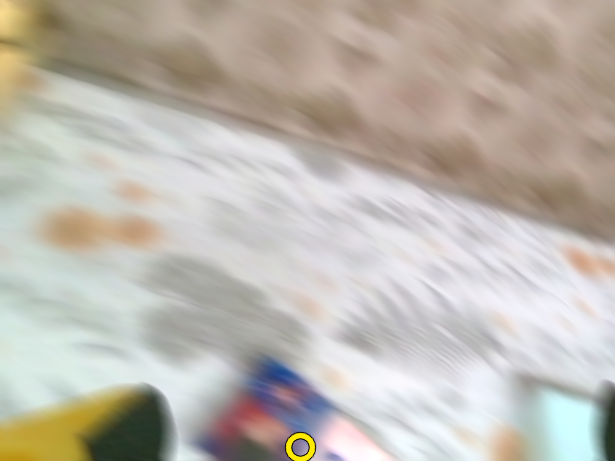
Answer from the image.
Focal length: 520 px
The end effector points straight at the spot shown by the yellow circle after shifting 5 centimetres left and 18 centimetres down.
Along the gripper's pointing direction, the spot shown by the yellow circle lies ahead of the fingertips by 15 centimetres.
